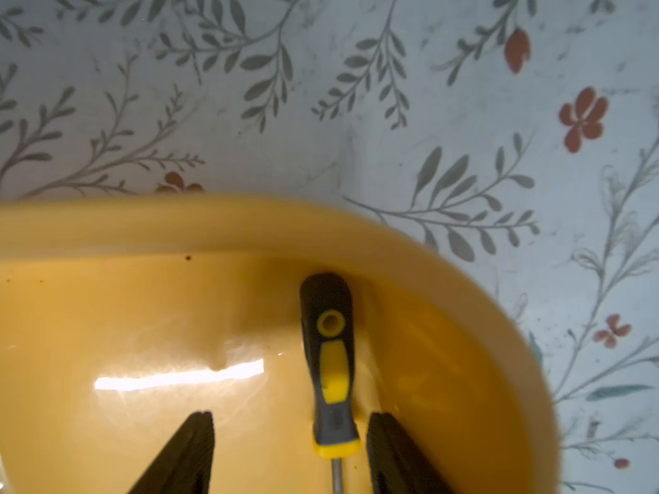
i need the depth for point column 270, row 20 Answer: Approx. 8.7 cm
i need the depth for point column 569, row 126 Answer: Approx. 11.2 cm
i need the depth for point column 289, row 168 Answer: Approx. 9.8 cm
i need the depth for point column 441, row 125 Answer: Approx. 10.4 cm
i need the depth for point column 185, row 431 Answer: Approx. 7.9 cm
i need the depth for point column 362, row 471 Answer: Approx. 12.9 cm
